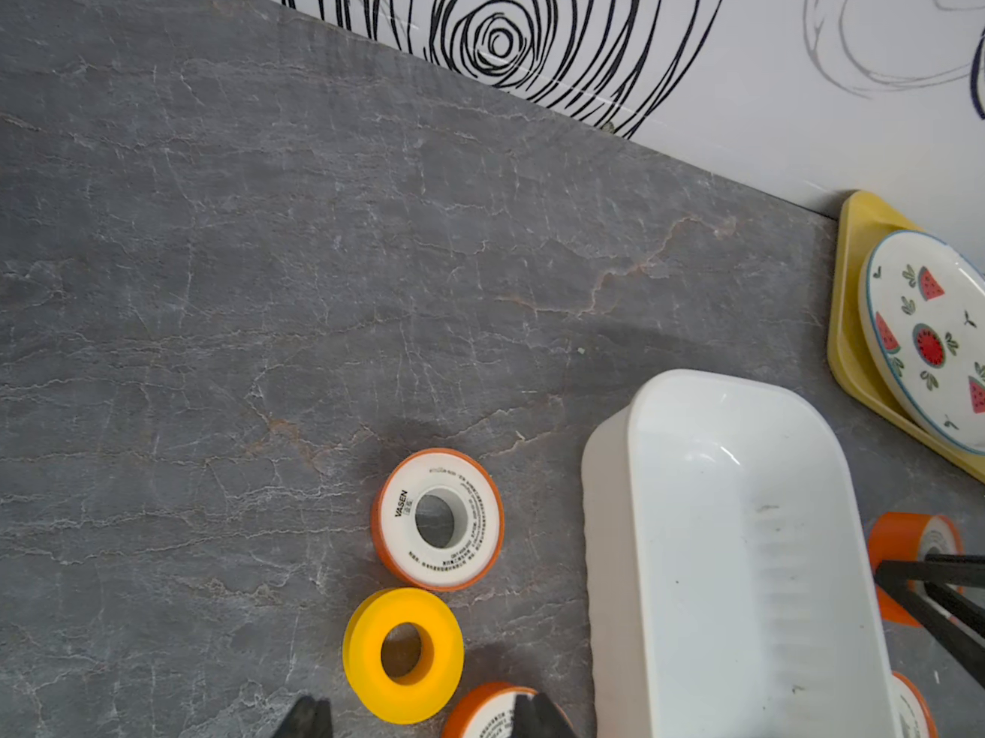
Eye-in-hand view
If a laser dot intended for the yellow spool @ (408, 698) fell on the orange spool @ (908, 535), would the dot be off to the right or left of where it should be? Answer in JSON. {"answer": "right"}
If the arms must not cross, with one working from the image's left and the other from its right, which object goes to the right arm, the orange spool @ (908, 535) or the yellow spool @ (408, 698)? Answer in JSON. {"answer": "the orange spool"}
